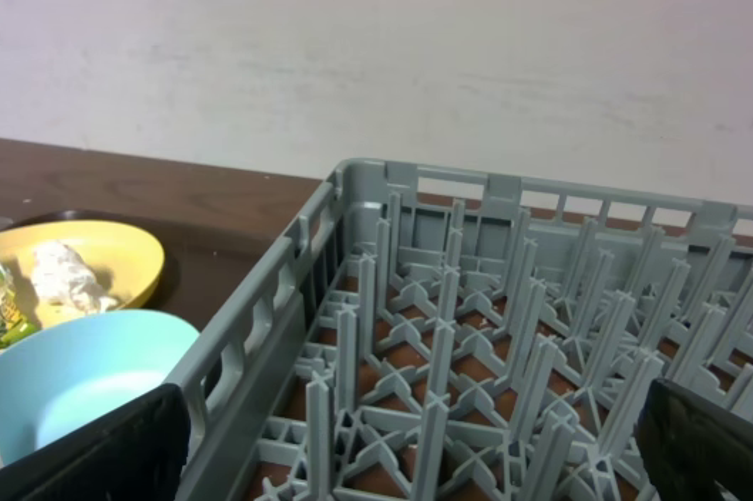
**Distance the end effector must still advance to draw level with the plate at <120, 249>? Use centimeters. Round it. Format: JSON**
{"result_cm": 31}

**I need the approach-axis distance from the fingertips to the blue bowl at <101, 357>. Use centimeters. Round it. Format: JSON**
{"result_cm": 16}

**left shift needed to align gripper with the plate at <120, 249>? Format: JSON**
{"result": true}

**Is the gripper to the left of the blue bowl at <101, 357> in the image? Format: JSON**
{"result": false}

